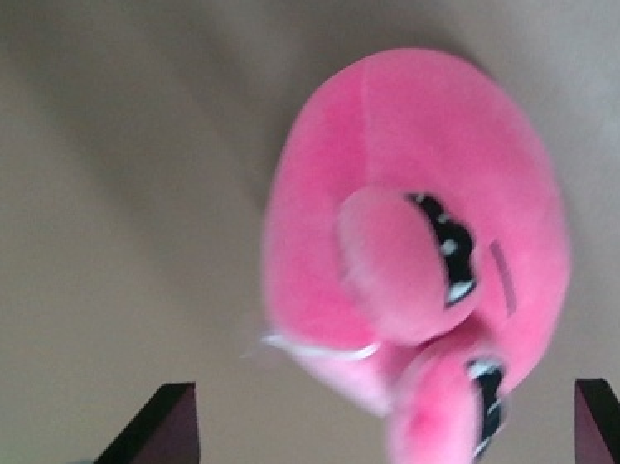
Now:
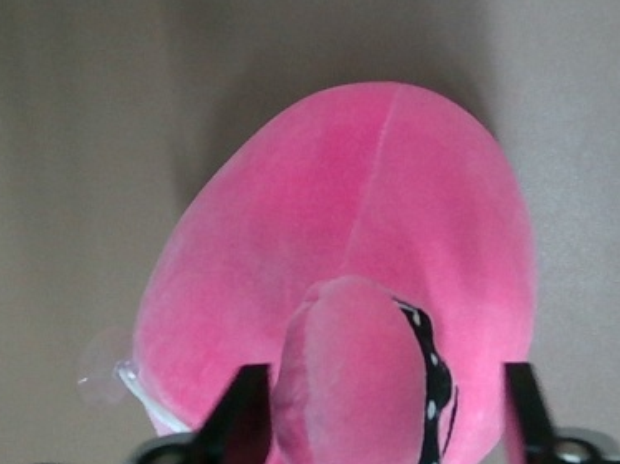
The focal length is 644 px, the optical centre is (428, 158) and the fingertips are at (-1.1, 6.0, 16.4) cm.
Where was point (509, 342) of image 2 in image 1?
[523, 197]
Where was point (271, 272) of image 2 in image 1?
[327, 221]
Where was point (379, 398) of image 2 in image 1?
[393, 244]
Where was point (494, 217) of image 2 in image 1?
[470, 113]
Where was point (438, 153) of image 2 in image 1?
[410, 88]
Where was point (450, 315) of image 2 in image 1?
[463, 194]
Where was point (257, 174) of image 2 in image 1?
[294, 164]
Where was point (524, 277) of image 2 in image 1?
[516, 144]
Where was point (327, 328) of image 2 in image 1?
[350, 220]
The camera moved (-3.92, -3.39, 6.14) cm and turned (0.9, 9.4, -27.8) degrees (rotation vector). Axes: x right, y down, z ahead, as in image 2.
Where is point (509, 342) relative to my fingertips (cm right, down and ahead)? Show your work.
Match in image 1: (523, 197)
Lens distortion: small
With the camera's turn undone = (523, 197) rotated by (-0.9, -9.4, 27.8) degrees = (389, 221)
Disparity in y = 221 − 342 = -121 px
Pixels from centre = 221 − 158 = 63 px
Depth = (focal length × move down − pixels from centre × move ahead) ÷ disparity = (644 × (-3.39) − 63 × 6.14) ÷ (-121) = (-2183.16 − 386.82) ÷ (-121) = -2569.98 ÷ (-121) = 21.2 cm
Right of the camera = (x − centre x) × depth ÷ focal length = (509 − 428) × 21.2 ÷ 644 = 2.7 cm
Down from the camera = (y − centre y) × depth ÷ focal length = (342 − 158) × 21.2 ÷ 644 = 6.1 cm
Offset = (right, down, depth) − fingertips = (2.7, 6.1, 21.2) − (-1.1, 6.0, 16.4) = (3.8, 0.1, 4.8) cm
Would closing now pinch that exact spot? no
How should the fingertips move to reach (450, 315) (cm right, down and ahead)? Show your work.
Match in image 1: (463, 194)
Lens distortion: small
With the camera's turn undone = (463, 194) rotated by (-0.9, -9.4, 27.8) degrees = (338, 191)
Disparity in y = 191 − 315 = -124 px
Pixels from centre = 191 − 158 = 33 px
Depth = (focal length × move down − pixels from centre × move ahead) ÷ disparity = (644 × (-3.39) − 33 × 6.14) ÷ (-124) = (-2183.16 − 202.62) ÷ (-124) = -2385.78 ÷ (-124) = 19.2 cm
Right of the camera = (x − centre x) × depth ÷ focal length = (450 − 428) × 19.2 ÷ 644 = 0.7 cm
Down from the camera = (y − centre y) × depth ÷ focal length = (315 − 158) × 19.2 ÷ 644 = 4.7 cm
Offset = (right, down, depth) − fingertips = (0.7, 4.7, 19.2) − (-1.1, 6.0, 16.4) = (1.8, -1.3, 2.8) cm
Would closing now pinch that exact spot? no
